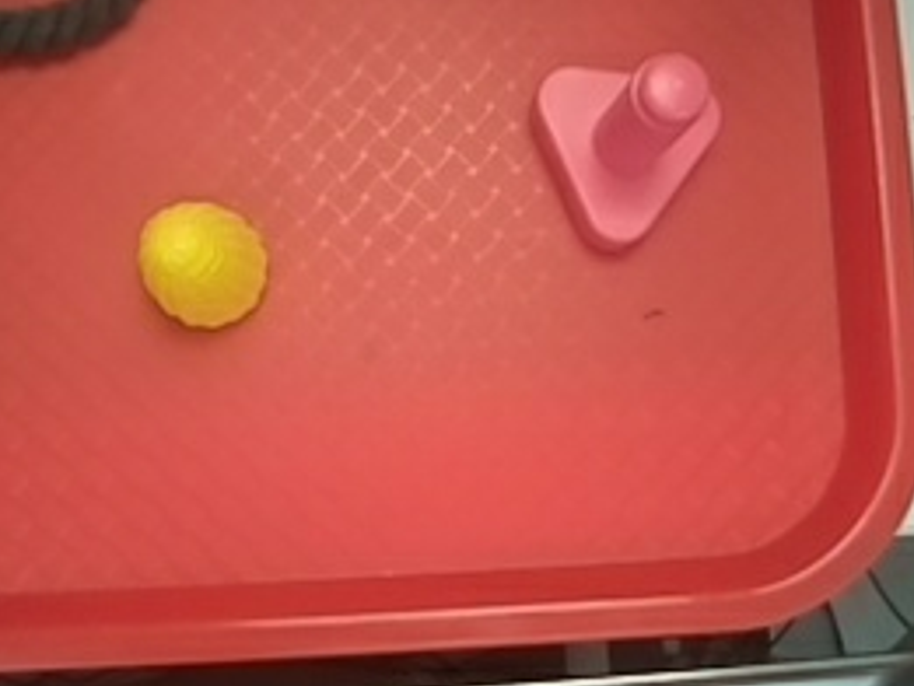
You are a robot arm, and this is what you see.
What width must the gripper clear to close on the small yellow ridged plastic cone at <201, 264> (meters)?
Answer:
~0.031 m
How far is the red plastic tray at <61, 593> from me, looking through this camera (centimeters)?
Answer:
~29.8 cm
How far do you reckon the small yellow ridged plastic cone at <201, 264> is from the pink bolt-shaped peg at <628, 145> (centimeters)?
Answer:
~10.8 cm
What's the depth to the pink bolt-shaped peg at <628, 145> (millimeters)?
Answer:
~282 mm
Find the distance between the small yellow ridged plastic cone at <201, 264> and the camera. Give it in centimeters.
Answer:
~28.1 cm
